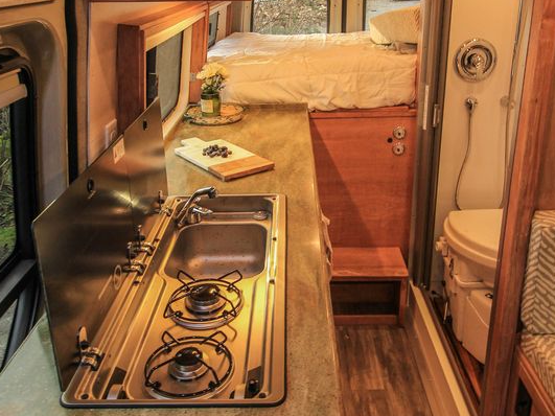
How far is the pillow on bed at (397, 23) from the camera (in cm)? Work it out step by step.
Edge pixels: (369, 25), (420, 25)
True size ≈ 31.6 cm
Size in pixels = 420 - 369 = 51 px
Focal length ≈ 560 px
Distance = focal length × true size / size in pixels = 560 × 31.6 / 51 = 347.0 cm
